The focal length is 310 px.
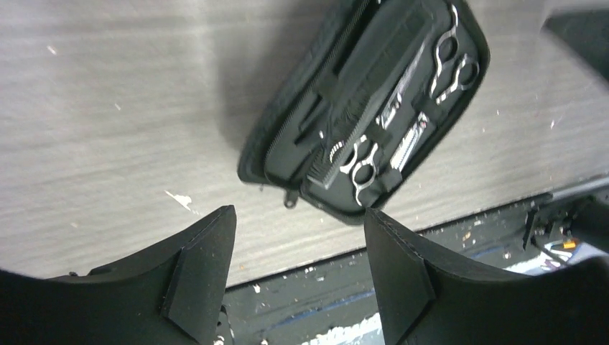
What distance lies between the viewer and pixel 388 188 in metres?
0.300

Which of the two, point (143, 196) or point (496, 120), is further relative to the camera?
point (496, 120)

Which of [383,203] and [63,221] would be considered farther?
[383,203]

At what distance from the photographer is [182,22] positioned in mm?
204

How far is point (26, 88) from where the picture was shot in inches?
7.42

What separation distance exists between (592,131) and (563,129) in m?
0.062

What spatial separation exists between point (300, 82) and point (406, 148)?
0.129m

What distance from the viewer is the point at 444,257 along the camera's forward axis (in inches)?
3.22

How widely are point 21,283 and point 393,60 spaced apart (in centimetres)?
26.5

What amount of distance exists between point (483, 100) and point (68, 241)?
395mm

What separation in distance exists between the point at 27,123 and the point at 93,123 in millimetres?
35

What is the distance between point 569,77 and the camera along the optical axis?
13.87 inches

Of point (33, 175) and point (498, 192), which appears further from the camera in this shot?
point (498, 192)

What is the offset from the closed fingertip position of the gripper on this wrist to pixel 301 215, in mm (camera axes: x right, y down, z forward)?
(0, 22, 145)

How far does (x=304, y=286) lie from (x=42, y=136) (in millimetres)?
258

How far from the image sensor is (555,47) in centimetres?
32.8

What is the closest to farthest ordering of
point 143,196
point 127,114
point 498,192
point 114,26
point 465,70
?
point 114,26 → point 127,114 → point 143,196 → point 465,70 → point 498,192

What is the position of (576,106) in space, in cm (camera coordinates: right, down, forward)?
(33.3, -8.2, 37.6)

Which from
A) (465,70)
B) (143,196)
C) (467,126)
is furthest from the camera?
(467,126)

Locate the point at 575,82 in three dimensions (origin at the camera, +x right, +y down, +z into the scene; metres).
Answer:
(0.317, -0.106, 0.359)

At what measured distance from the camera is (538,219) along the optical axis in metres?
0.424

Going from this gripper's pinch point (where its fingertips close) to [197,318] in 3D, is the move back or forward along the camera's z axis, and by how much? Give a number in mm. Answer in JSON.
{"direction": "back", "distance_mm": 54}

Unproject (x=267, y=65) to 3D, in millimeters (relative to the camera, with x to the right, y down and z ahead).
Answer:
(-28, -81, 233)

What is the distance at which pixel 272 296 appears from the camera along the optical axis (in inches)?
12.50

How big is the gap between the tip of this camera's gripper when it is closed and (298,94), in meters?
0.102

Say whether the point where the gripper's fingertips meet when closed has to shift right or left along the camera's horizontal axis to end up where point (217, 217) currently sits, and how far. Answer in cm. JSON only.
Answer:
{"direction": "left", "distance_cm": 3.1}

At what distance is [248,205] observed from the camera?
27.1 centimetres
